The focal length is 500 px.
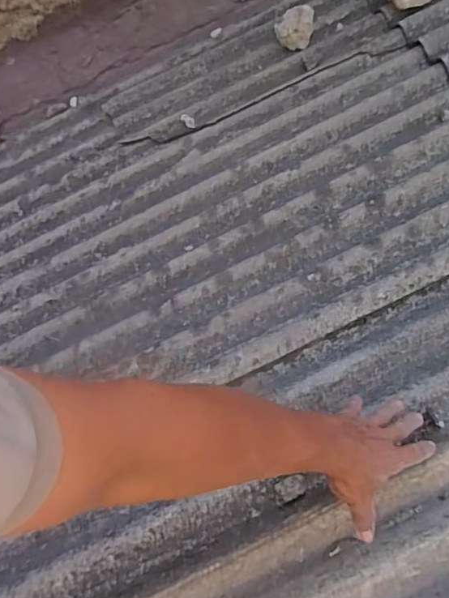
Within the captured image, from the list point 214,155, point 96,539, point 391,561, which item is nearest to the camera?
point 391,561

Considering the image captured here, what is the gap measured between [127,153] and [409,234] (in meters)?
0.649

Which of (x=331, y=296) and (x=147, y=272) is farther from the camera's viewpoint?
(x=147, y=272)

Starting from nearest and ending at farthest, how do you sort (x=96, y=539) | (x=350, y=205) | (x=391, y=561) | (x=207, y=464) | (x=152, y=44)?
(x=207, y=464) < (x=391, y=561) < (x=96, y=539) < (x=350, y=205) < (x=152, y=44)

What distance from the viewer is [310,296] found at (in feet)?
2.490

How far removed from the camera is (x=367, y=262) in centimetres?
75.1

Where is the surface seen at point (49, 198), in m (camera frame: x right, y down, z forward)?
(-0.382, -0.227, 1.108)

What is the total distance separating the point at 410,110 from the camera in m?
0.874

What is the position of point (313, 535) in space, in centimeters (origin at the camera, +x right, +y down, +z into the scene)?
(10.6, 27.2, 61.1)

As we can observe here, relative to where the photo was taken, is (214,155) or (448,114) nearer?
(448,114)

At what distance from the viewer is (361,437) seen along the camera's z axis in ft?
1.662

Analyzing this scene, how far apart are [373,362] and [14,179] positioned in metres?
0.931

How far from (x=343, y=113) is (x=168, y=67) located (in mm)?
477

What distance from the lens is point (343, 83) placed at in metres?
0.976

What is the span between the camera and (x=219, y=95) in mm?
1063

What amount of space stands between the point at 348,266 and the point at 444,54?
0.510m

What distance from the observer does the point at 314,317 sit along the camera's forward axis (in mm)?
727

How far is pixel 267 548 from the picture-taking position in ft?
2.030

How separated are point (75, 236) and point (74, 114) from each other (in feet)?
1.295

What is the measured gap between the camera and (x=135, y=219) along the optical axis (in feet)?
3.202

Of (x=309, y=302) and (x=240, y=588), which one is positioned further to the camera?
(x=309, y=302)

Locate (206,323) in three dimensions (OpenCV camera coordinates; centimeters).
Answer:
(-2.6, 3.4, 79.4)

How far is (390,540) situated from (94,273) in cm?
64.2
